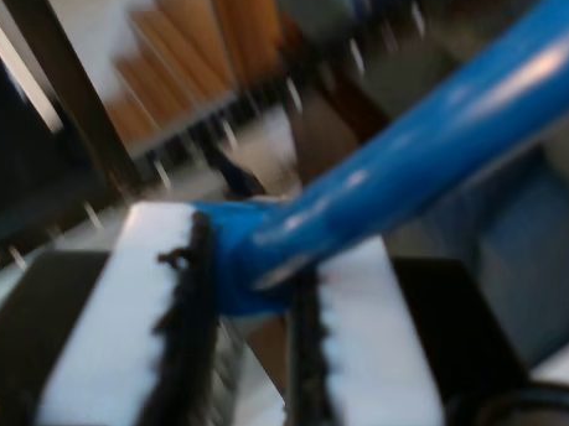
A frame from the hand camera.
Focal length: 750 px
distance from camera to the spot at (x=14, y=362): 7.4 centimetres
distance from camera to the spot at (x=317, y=290): 8.8 centimetres
distance from camera to the spot at (x=113, y=383): 7.2 centimetres
distance from camera to the spot at (x=120, y=341): 7.8 centimetres
distance from camera to the spot at (x=326, y=280): 9.0 centimetres
distance from camera to the spot at (x=409, y=404): 7.0 centimetres
